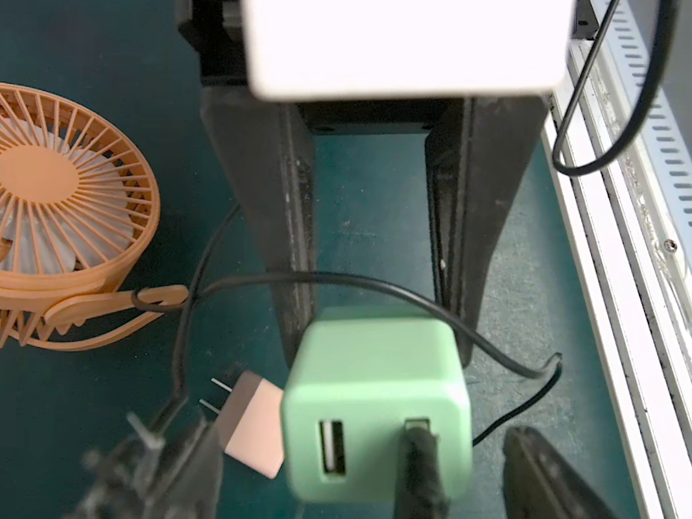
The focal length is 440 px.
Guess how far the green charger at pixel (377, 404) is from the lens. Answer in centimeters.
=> 9.7 cm.
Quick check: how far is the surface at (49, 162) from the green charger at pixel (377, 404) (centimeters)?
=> 23.6 cm.
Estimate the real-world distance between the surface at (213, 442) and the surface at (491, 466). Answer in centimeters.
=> 24.6 cm.
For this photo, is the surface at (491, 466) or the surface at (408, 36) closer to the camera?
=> The surface at (408, 36).
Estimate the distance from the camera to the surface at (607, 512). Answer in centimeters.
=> 7.1 cm.
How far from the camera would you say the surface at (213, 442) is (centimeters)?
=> 9.9 cm.
